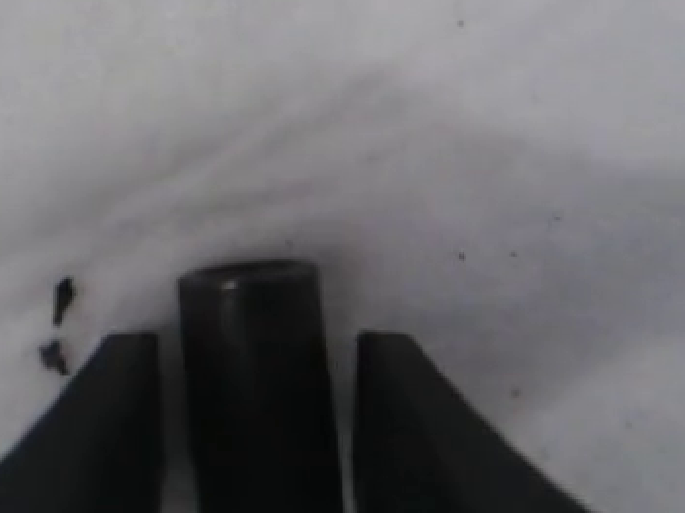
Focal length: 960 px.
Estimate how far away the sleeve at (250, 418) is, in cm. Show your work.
Actual size ~ 1.7 cm
Opposite edges: (188, 425), (334, 410)
Size in the image = sqrt((334 - 188)**2 + (425 - 410)**2) = 147 px
Distance from the camera = focal length * actual size / size in the image = 960 * 1.7 / 147 = 11.1 cm
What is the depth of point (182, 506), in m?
0.119
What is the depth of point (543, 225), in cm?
13.1
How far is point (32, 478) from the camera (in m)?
0.083
